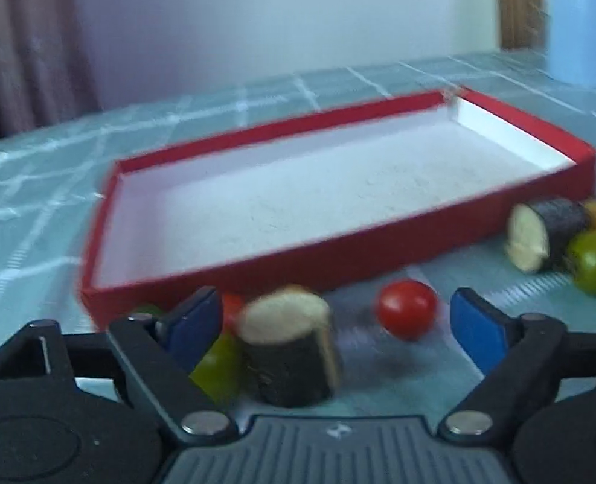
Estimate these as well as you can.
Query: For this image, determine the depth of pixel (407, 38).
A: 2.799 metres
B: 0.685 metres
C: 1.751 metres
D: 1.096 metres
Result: D: 1.096 metres
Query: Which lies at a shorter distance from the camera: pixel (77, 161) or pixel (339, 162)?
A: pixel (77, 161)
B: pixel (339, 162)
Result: B: pixel (339, 162)
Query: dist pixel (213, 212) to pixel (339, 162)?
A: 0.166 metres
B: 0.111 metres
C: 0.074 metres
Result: B: 0.111 metres
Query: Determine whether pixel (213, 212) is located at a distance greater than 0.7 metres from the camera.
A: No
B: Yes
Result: A: No
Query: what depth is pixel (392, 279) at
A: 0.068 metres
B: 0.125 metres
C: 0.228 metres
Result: C: 0.228 metres
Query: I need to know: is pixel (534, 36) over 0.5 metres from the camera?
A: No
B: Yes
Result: B: Yes
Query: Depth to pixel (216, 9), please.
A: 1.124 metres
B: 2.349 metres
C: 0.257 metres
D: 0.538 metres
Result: A: 1.124 metres
